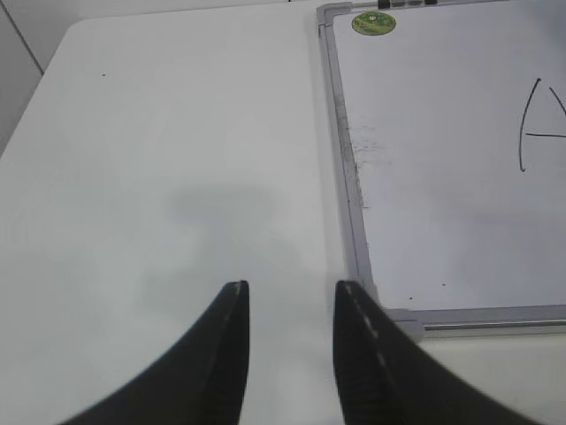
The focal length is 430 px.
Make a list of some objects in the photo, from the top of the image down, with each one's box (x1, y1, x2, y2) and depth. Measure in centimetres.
1. whiteboard: [333, 0, 566, 310]; 44.4 cm
2. green oval object: [352, 12, 396, 35]; 55.9 cm

